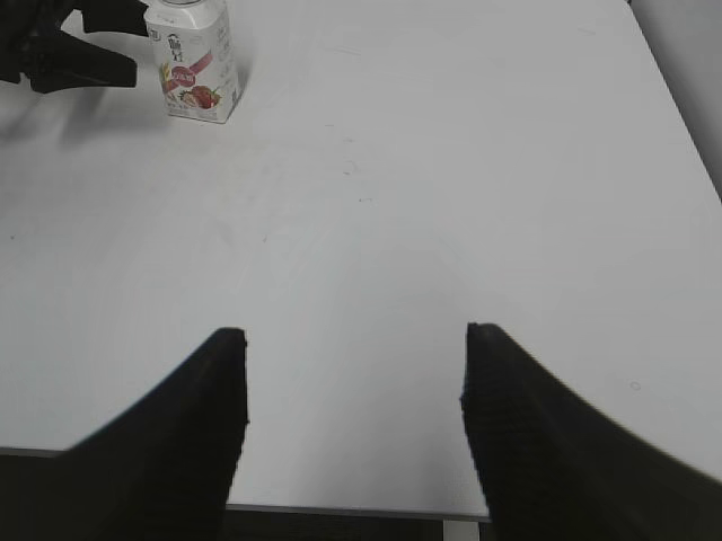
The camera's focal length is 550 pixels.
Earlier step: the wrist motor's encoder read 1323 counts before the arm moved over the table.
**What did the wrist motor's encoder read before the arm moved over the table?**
1323 counts

**Between the spot at pixel [504, 250] and the spot at pixel [675, 490], which is at greater depth?**
The spot at pixel [504, 250].

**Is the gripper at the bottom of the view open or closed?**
It is open.

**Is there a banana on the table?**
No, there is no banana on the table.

**the depth at the point at [200, 62]? In millimeters, please.**
~447 millimeters.

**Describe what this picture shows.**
A mostly bare white tabletop has a white container with a strawberry picture near its top left corner, beside a black gripper-like object, with two dark blurry fingers at the bottom.

**Need depth of the spot at pixel [528, 387] from the camera. In millimeters, please.**
~91 millimeters.

